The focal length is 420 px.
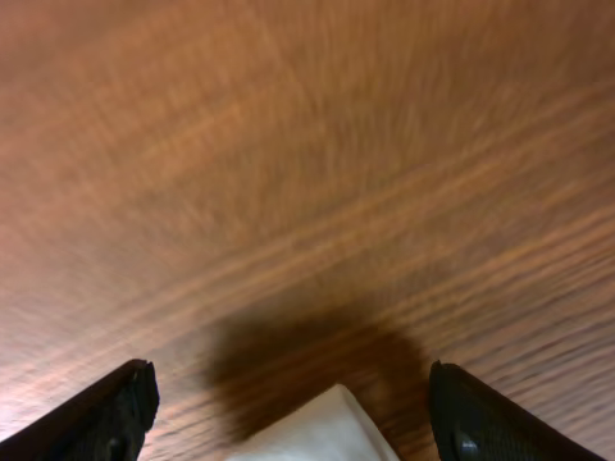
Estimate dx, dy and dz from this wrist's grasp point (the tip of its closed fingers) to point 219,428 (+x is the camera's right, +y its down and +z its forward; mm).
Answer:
(-19, 18, 14)

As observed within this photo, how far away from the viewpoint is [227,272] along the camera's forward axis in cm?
11.7

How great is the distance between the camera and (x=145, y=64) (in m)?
0.134

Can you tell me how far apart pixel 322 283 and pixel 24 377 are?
9.1 cm

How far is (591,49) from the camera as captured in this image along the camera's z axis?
0.390ft

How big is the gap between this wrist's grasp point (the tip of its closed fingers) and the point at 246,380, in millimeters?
21

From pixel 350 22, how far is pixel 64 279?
11.8 centimetres

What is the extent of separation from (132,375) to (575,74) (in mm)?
137

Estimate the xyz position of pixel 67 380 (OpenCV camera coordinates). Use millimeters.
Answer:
(-68, 43, 115)

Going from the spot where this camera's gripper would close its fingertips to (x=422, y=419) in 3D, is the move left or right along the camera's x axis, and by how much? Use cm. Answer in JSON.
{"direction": "right", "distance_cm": 3.2}

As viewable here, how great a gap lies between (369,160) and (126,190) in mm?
74

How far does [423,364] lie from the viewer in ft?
0.350

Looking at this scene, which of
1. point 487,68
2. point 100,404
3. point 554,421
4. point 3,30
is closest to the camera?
point 100,404

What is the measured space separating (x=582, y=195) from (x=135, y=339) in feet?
0.418

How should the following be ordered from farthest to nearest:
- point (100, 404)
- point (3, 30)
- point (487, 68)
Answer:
point (3, 30), point (487, 68), point (100, 404)

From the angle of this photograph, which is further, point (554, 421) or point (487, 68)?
point (487, 68)

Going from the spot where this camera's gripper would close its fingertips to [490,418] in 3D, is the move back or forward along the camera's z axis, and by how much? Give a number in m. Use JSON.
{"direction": "back", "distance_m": 0.025}

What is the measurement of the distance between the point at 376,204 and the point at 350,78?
0.131 ft

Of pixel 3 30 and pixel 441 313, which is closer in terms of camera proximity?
pixel 441 313

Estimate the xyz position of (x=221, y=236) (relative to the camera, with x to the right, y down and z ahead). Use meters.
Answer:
(-0.025, 0.002, 0.119)

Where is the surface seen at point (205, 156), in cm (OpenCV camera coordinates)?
(-3.1, -2.2, 12.5)

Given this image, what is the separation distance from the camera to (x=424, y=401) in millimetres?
105

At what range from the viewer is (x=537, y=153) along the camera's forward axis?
11.4cm

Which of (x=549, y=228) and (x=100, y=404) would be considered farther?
(x=549, y=228)

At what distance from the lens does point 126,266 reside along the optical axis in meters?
0.120

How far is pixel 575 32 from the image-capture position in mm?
120

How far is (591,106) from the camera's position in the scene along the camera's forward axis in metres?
0.115
